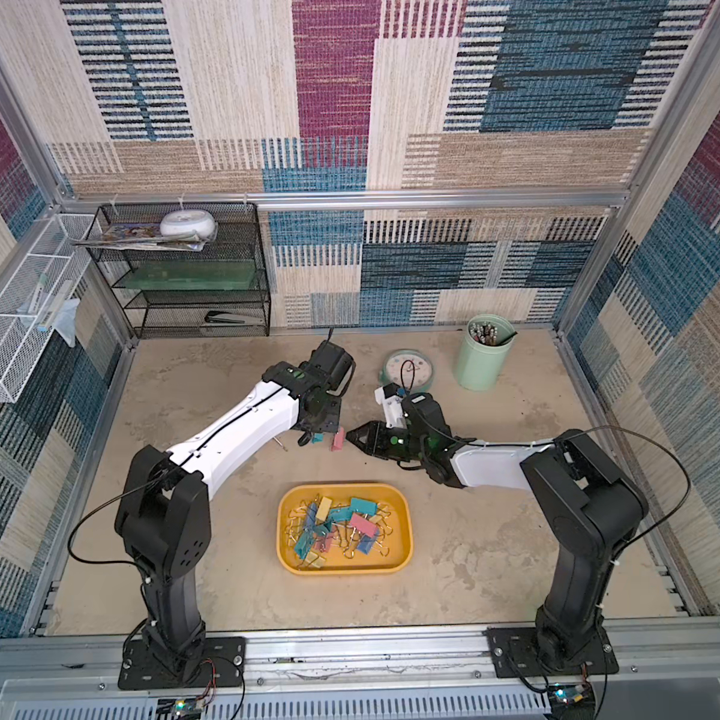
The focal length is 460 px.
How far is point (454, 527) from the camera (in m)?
0.90
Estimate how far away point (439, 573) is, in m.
0.84
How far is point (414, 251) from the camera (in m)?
1.09
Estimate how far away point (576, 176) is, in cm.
94.4
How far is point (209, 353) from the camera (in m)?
1.19
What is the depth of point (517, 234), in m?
1.06
